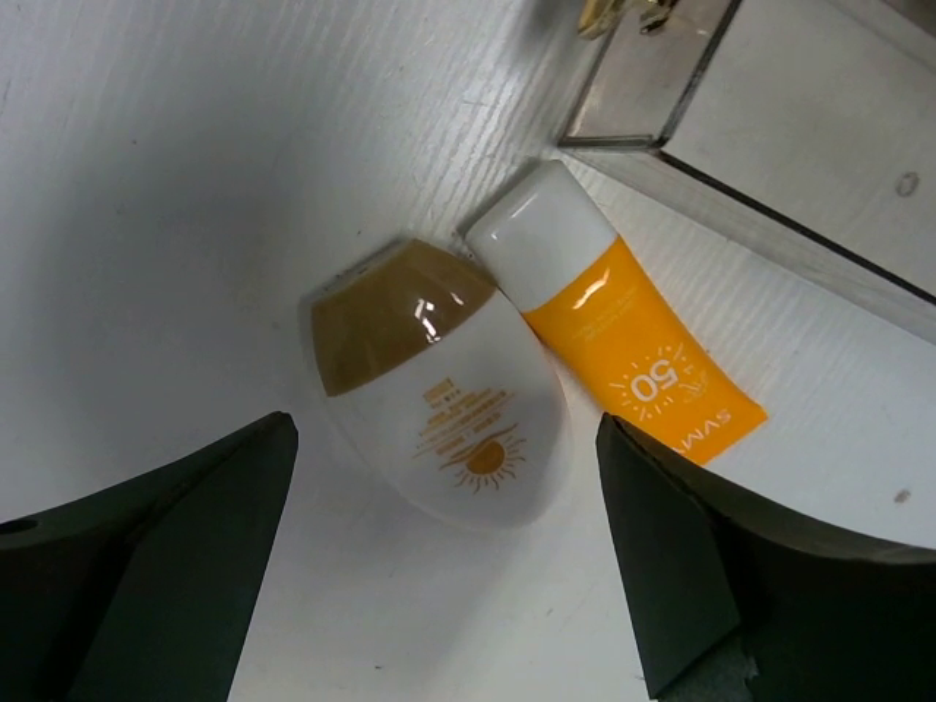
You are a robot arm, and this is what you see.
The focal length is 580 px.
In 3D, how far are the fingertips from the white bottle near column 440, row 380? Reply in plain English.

The white bottle near column 440, row 380 sits 1.2 cm from the gripper's fingertips.

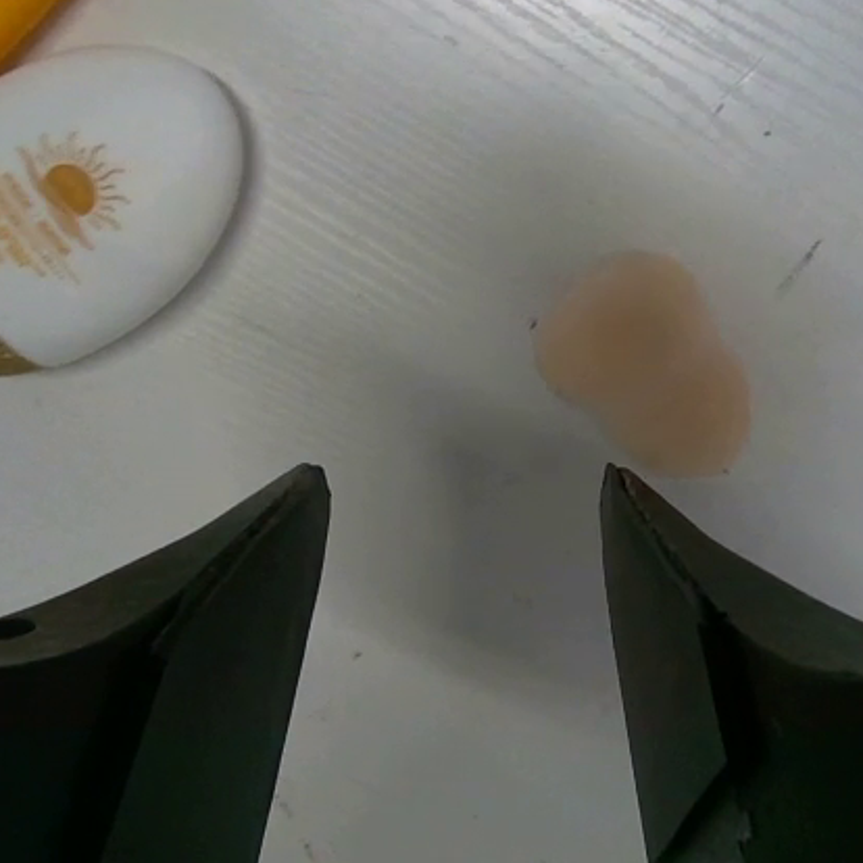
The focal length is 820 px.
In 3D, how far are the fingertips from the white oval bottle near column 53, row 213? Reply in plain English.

The white oval bottle near column 53, row 213 sits 11.3 cm from the gripper's fingertips.

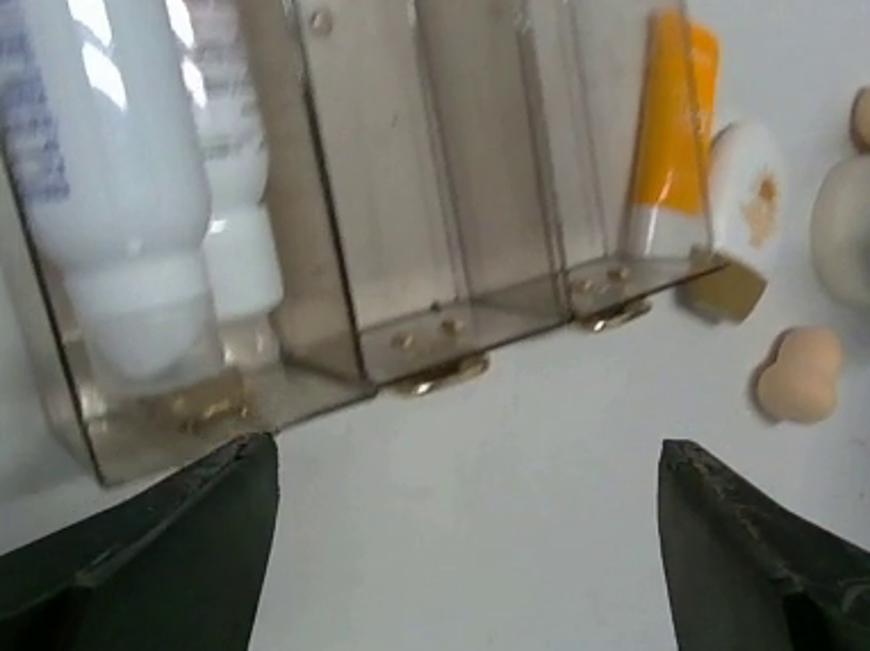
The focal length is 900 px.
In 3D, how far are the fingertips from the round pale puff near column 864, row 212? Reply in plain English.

The round pale puff near column 864, row 212 sits 43.5 cm from the gripper's fingertips.

